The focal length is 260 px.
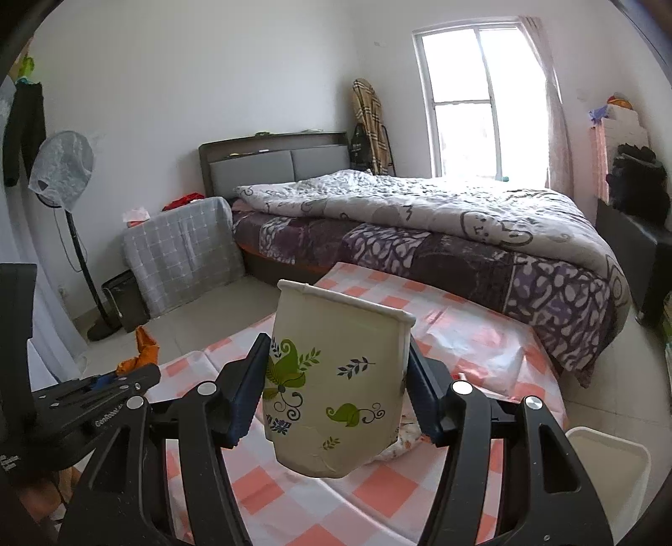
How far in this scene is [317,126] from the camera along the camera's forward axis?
2241 millimetres

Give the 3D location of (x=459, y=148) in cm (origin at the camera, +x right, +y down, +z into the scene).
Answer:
(128.7, -131.8, 225.4)

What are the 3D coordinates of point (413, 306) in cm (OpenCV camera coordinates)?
(17.2, 7.0, 55.6)

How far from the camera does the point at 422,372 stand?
0.276 feet

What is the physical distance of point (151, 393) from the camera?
0.379m

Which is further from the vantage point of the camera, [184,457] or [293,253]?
[293,253]

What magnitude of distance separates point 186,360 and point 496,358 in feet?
2.000

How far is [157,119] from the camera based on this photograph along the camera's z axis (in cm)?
127.3

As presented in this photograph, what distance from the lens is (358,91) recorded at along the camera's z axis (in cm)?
226.3

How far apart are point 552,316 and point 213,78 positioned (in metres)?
2.443

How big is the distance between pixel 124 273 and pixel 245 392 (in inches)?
60.93

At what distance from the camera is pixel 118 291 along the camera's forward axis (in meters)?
0.974

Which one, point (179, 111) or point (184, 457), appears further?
point (179, 111)

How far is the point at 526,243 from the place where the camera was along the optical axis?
0.507 metres

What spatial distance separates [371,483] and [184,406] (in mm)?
281

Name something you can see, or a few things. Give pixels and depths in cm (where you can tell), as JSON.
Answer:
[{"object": "paper cup", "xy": [331, 387], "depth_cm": 8.9}, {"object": "white bin", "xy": [604, 470]}]

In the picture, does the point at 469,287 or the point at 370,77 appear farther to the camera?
the point at 370,77

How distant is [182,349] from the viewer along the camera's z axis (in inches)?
36.93
